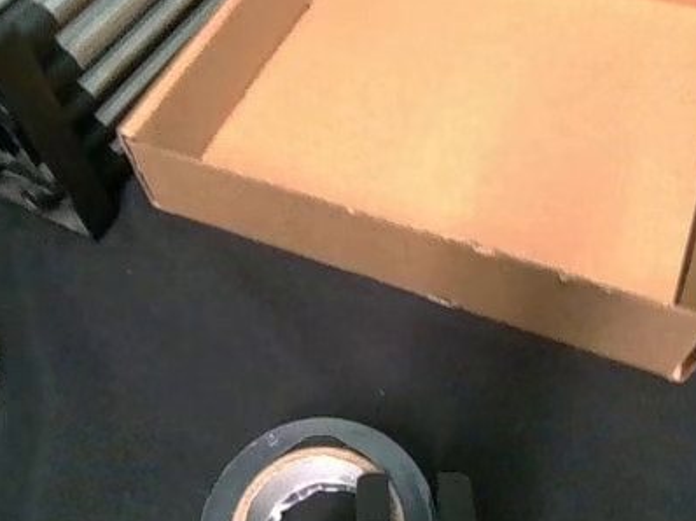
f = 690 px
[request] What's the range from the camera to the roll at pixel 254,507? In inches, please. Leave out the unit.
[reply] 7.2
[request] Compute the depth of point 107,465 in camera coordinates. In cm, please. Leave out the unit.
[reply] 21.3
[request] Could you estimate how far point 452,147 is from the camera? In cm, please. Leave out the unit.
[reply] 27.6
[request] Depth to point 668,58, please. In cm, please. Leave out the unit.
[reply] 29.8
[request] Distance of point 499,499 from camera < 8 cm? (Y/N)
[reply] N.
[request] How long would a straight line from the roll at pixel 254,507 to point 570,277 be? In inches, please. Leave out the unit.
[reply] 4.3
